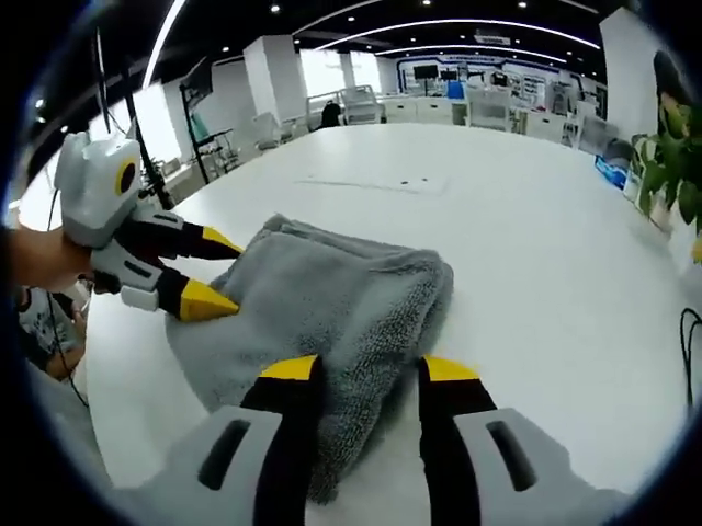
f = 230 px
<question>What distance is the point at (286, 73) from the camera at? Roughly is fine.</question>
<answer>346 cm</answer>
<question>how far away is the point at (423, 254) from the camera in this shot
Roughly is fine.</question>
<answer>14 cm</answer>
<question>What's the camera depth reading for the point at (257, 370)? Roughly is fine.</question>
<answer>12 cm</answer>
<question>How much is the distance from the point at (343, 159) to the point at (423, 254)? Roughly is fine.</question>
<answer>45 cm</answer>
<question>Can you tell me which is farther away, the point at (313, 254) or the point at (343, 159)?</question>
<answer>The point at (343, 159)</answer>
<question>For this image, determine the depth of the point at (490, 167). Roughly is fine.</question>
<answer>37 cm</answer>
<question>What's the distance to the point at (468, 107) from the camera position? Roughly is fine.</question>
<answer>197 cm</answer>
